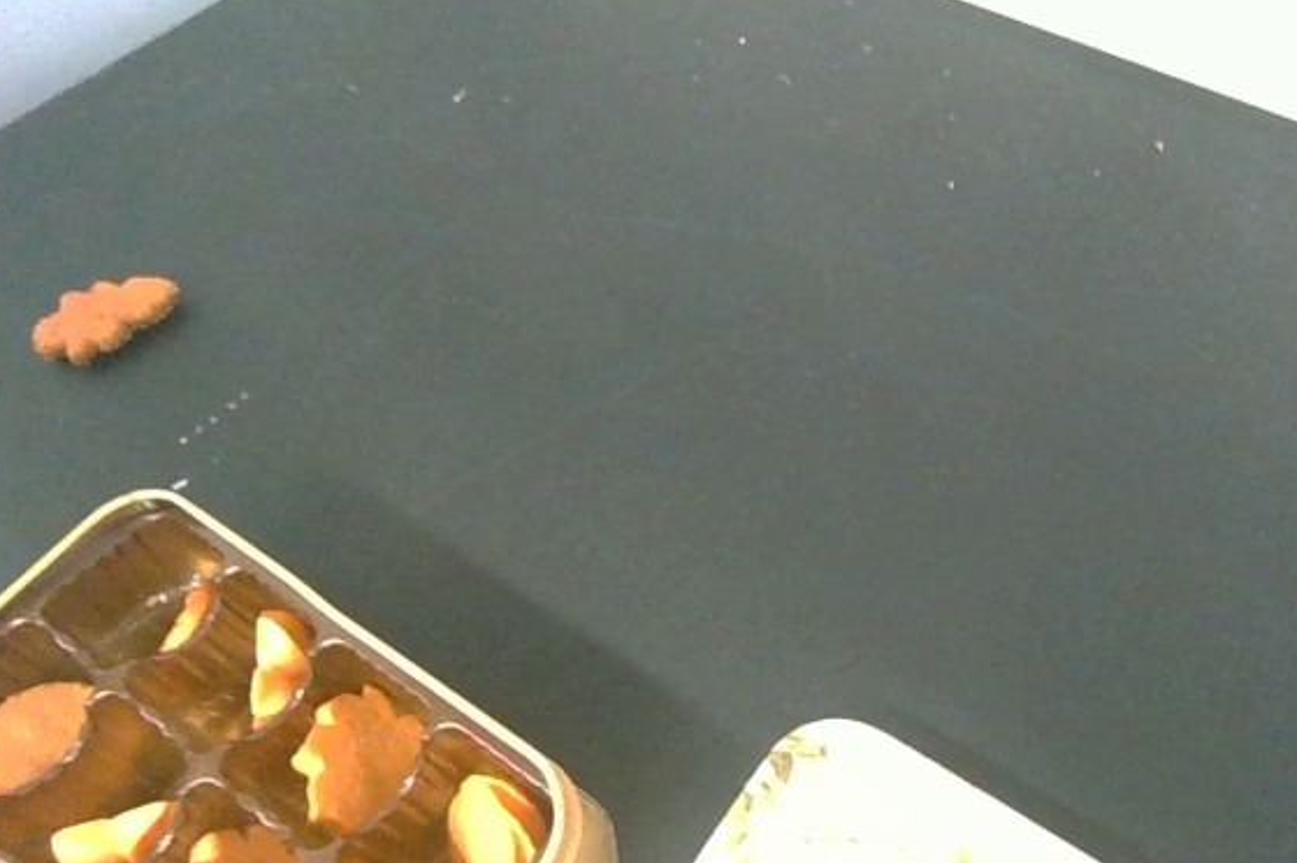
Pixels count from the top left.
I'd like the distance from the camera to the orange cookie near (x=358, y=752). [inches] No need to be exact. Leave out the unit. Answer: 11
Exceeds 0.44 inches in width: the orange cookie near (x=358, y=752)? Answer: Yes
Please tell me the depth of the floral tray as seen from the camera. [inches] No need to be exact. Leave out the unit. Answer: 11
